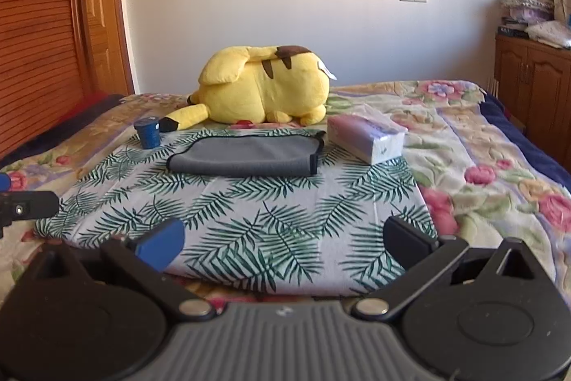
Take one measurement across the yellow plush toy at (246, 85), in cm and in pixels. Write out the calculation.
True size ≈ 21.9 cm
Edges: (244, 46), (248, 120)
Size in the image = √((248 - 244)² + (120 - 46)²) = 74 px
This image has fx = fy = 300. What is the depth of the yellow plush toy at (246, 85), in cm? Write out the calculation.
Depth = focal length × true size / size in the image = 300 × 21.9 / 74 = 88.8 cm
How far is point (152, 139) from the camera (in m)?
0.693
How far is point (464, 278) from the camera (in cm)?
7.5
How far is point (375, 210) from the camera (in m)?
0.432
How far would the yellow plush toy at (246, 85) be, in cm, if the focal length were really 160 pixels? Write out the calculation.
Depth = focal length × true size / size in the image = 160 × 21.9 / 74 = 47.4 cm
